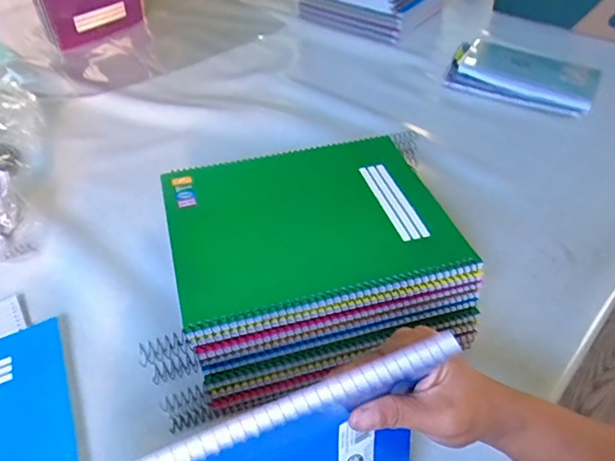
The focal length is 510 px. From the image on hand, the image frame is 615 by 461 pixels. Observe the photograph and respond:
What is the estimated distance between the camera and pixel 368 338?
435mm

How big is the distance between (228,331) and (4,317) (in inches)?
10.74

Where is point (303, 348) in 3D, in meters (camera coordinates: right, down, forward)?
(-0.003, 0.098, 0.419)

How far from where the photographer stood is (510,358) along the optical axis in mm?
475

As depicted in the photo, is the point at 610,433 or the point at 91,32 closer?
the point at 610,433

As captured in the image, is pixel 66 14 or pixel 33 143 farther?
pixel 66 14

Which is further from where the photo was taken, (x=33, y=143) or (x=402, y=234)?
(x=33, y=143)

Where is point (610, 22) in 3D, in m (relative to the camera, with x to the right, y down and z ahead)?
(0.622, -0.427, 1.036)

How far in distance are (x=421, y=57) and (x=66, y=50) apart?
67.9 cm

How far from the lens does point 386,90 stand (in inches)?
34.91

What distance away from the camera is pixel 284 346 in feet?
1.349

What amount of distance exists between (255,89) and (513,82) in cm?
43.8

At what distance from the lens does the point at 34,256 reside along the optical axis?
56.2 centimetres

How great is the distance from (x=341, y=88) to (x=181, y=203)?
0.491 m

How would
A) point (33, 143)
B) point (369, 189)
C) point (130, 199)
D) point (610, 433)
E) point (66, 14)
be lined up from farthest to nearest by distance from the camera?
point (66, 14) → point (33, 143) → point (130, 199) → point (369, 189) → point (610, 433)

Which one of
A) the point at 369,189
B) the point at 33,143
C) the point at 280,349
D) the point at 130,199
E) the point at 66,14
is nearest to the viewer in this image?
the point at 280,349

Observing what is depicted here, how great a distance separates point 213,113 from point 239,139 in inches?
3.26

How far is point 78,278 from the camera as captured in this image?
1.784 feet

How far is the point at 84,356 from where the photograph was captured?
47.8 cm

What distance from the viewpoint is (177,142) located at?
0.742 meters

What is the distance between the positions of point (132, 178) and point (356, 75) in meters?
0.456

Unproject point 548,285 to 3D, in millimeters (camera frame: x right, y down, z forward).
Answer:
(261, 60, 548)

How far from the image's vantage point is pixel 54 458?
40.1 cm
